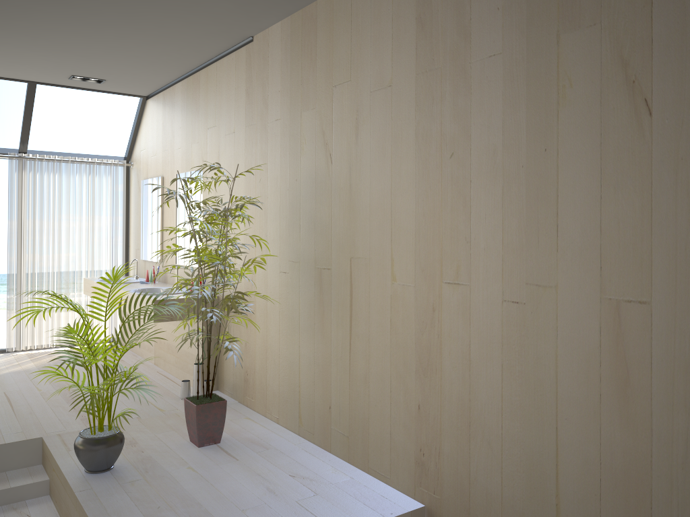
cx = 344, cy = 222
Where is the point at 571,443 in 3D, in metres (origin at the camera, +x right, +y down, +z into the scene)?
(0.85, 0.83, 2.24)

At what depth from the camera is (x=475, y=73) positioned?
8.68 ft

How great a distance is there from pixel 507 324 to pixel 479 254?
12.8 inches

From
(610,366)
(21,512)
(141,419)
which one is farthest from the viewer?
(141,419)

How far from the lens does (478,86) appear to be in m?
2.63

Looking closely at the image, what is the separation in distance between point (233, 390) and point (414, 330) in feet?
7.25

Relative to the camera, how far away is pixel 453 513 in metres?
2.72

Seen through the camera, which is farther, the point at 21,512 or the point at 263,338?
the point at 263,338

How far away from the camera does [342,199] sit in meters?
3.47

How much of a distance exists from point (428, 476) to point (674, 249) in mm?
1602

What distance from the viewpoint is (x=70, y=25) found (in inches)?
165

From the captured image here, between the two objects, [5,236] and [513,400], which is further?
[5,236]

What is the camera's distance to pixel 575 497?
2.22m

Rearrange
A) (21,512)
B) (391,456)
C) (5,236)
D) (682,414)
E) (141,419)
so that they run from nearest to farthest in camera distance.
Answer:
1. (682,414)
2. (391,456)
3. (21,512)
4. (141,419)
5. (5,236)

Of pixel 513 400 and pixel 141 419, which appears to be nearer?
pixel 513 400

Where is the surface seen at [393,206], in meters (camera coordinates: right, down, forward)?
(0.25, -0.09, 3.10)

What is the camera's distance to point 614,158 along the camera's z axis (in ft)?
6.92

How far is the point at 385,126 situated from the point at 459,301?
102cm

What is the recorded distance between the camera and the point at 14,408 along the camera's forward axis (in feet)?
14.3

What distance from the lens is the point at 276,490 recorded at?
303 cm

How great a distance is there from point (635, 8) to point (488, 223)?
99cm

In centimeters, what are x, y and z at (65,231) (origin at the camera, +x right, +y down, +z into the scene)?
(-305, 9, 652)

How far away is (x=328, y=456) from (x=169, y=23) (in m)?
3.05
